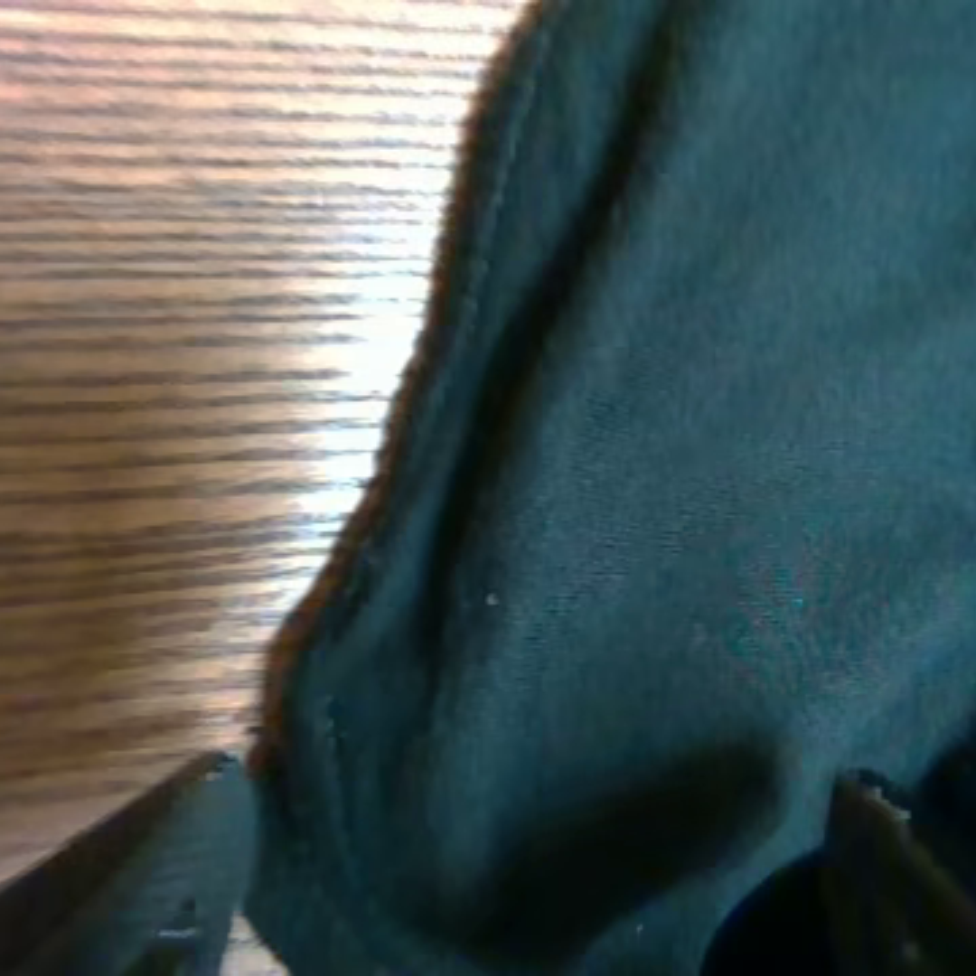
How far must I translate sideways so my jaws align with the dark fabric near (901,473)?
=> 5.3 centimetres right
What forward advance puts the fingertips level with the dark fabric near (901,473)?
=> 4.6 centimetres
